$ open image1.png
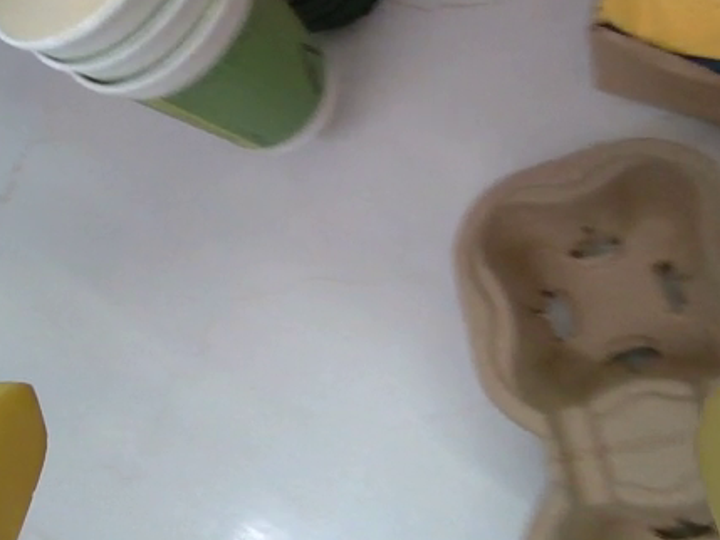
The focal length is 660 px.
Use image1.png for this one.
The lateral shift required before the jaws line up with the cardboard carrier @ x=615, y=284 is four inches to the right.
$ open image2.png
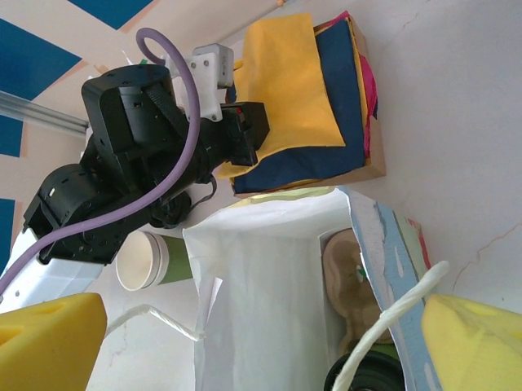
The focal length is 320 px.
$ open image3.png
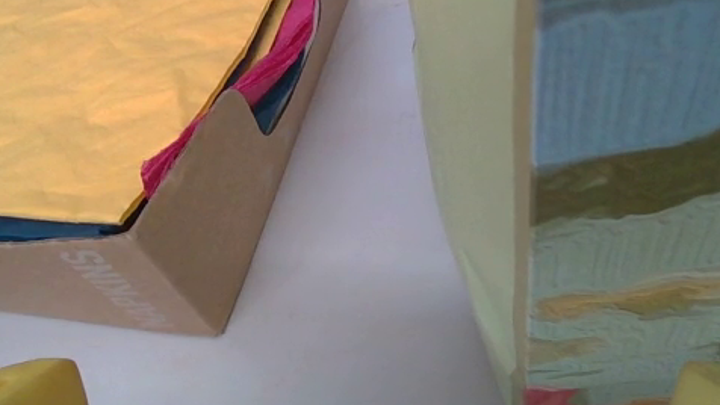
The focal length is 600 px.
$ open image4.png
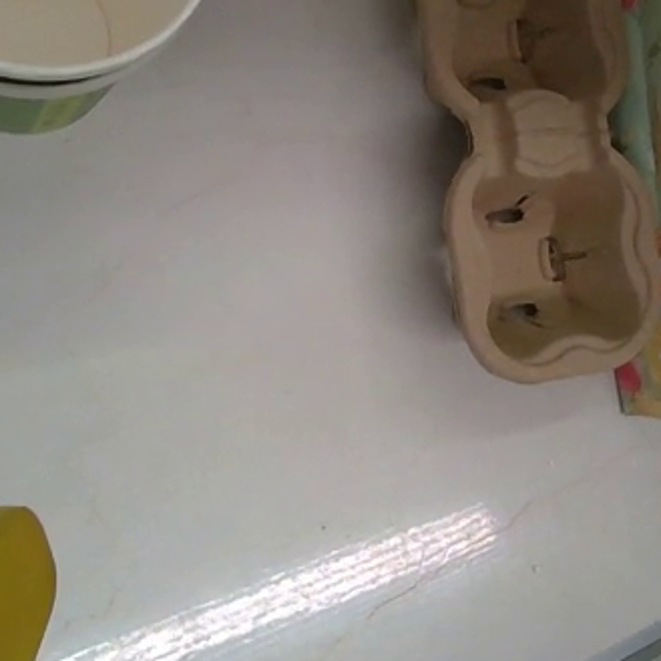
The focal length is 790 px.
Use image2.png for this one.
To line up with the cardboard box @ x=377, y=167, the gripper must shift right.
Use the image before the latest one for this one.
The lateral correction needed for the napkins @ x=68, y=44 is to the left.
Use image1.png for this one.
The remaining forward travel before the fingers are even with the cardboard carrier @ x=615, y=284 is six inches.
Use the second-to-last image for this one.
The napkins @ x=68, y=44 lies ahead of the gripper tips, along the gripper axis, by six inches.
